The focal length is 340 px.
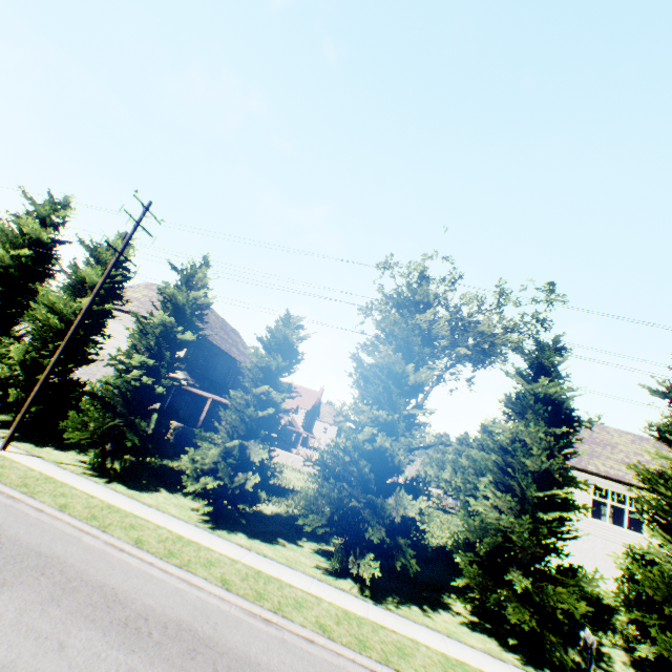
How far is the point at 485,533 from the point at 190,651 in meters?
9.48

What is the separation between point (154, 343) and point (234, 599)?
1106 centimetres

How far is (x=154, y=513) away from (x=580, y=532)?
2240 cm

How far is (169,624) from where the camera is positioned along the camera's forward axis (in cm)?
647

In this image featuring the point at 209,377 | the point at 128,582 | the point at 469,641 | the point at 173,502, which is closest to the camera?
the point at 128,582

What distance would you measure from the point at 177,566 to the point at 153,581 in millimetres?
816

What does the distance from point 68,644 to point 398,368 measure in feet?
35.0

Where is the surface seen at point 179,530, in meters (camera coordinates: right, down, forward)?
(-5.03, 6.24, 10.77)

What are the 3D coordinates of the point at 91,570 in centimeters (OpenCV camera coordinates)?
(-532, 512, 733)

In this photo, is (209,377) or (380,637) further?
(209,377)

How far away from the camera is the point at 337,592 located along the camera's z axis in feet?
33.3

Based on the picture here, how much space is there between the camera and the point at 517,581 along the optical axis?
10.6m

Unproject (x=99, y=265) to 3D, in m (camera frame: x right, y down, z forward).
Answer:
(-12.64, -3.78, 17.94)

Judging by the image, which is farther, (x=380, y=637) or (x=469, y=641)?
(x=469, y=641)

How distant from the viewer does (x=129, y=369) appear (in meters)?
14.8

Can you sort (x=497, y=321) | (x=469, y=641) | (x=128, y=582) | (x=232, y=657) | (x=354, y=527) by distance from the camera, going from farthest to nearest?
(x=497, y=321) > (x=354, y=527) > (x=469, y=641) > (x=128, y=582) > (x=232, y=657)

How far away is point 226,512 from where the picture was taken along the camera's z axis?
47.6ft

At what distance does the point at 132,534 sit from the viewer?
30.8 ft

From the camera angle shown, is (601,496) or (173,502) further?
(601,496)

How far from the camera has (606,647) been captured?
12.1 meters

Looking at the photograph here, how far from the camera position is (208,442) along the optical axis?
43.9ft

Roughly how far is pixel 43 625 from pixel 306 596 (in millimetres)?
5957

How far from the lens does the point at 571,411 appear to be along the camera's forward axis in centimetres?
1205
